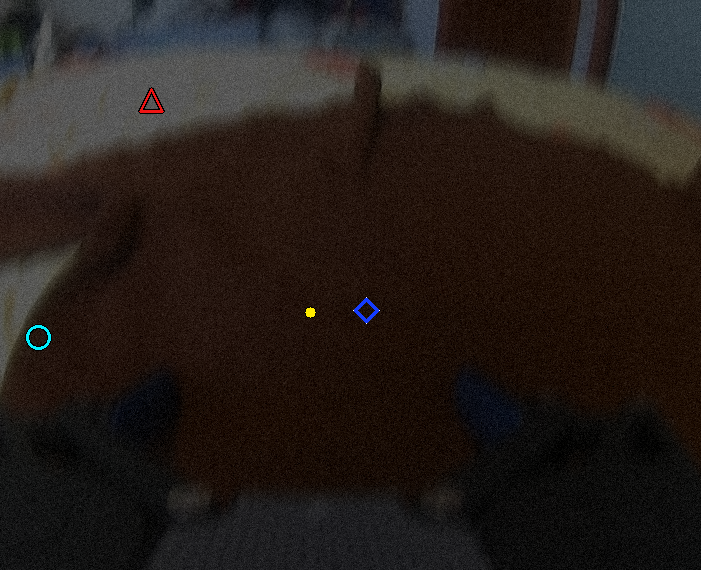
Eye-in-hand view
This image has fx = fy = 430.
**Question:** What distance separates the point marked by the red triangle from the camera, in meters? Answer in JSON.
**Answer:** {"answer_m": 0.373}

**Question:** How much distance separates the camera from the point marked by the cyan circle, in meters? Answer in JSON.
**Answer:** {"answer_m": 0.138}

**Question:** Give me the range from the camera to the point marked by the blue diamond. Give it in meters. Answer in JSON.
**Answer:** {"answer_m": 0.171}

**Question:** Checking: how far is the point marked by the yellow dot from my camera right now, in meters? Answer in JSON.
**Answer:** {"answer_m": 0.168}

